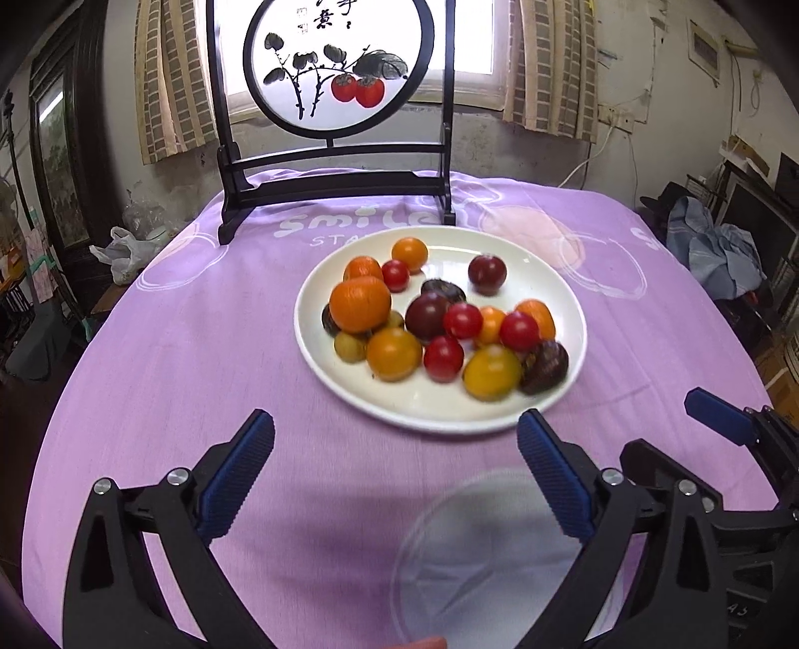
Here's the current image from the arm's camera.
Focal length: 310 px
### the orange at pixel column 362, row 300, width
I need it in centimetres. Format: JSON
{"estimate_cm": 4.6}

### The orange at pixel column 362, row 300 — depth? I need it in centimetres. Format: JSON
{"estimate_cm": 21.5}

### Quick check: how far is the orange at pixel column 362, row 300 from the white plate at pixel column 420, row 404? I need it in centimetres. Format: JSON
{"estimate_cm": 8.4}

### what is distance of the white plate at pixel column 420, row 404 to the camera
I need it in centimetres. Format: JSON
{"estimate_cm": 21.5}

